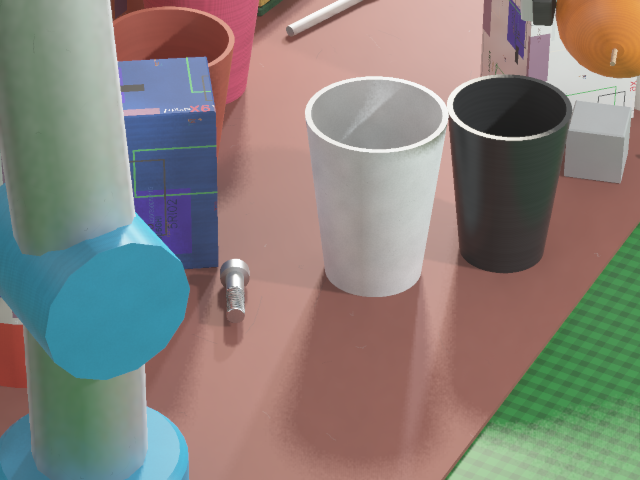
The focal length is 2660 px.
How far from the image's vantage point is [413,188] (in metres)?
1.365

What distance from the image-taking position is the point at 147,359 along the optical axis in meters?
1.181

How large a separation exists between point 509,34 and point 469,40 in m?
0.102

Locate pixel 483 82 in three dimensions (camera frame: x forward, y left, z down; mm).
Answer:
(1416, -87, -84)

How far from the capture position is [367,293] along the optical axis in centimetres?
140.5

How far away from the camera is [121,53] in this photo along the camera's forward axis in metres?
1.484

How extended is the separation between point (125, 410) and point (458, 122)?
0.896 feet

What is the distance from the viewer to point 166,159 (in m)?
1.384

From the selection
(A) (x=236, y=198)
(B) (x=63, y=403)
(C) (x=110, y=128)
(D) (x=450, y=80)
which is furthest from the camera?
(D) (x=450, y=80)

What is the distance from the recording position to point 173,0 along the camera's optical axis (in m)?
1.511

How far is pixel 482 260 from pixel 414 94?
99 millimetres

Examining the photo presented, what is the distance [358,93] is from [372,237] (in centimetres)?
8.0

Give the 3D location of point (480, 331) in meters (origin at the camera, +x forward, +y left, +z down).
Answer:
(1.383, -0.083, 0.047)

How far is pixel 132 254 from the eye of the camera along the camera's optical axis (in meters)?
1.145

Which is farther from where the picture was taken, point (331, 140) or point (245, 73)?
point (245, 73)

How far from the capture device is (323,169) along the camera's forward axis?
53.78 inches

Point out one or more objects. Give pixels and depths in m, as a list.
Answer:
- block (597, 142): 1.485 m

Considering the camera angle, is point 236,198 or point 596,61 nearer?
point 596,61
